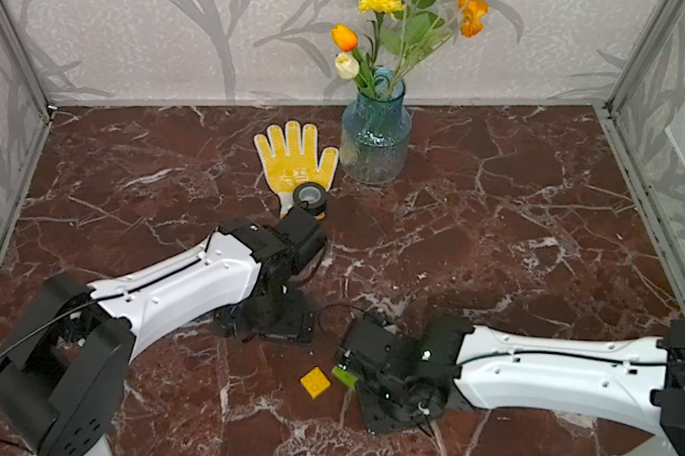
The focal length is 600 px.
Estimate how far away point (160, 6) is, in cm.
109.4
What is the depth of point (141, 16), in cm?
111.3
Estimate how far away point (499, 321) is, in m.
0.940
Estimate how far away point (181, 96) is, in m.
1.267
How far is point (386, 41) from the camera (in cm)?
98.4
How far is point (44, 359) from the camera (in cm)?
49.4
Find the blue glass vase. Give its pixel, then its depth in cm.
(374, 131), 104.0 cm
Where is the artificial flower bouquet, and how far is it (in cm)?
(401, 38), 96.8 cm
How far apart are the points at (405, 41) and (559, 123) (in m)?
0.442
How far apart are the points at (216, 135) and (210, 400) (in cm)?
51.4
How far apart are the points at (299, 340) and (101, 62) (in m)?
0.710
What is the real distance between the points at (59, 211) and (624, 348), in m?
0.914
